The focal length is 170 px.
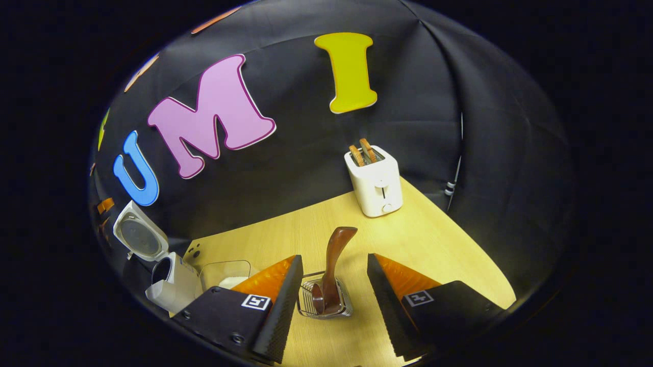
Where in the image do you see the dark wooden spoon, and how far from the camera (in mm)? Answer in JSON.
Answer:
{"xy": [331, 261], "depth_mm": 208}

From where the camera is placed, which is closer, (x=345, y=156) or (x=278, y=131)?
(x=278, y=131)

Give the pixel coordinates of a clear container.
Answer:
(224, 275)

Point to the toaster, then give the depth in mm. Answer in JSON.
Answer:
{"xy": [375, 181], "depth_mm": 374}

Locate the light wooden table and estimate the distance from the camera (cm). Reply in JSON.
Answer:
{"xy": [433, 244], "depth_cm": 28.8}

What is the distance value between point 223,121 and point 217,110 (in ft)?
0.13

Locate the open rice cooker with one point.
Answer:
[171,285]

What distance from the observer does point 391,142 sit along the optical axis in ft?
1.64

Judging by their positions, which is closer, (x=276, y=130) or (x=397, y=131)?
(x=276, y=130)

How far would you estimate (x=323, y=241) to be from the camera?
0.43 m

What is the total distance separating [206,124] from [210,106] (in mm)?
56

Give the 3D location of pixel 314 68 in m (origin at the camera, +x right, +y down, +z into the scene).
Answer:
(-0.035, -0.348, 0.307)

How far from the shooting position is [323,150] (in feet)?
1.59

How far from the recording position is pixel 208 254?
52.5 cm

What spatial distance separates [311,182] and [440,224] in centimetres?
42.1

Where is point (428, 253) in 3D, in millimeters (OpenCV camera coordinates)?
(219, 161, 277)

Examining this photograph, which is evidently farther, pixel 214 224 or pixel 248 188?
pixel 214 224

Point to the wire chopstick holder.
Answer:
[347, 305]

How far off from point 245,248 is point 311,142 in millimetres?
474

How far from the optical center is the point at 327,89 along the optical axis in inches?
14.09

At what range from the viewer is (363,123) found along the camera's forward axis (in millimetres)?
457

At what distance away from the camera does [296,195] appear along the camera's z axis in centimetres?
57.1

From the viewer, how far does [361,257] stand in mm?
340
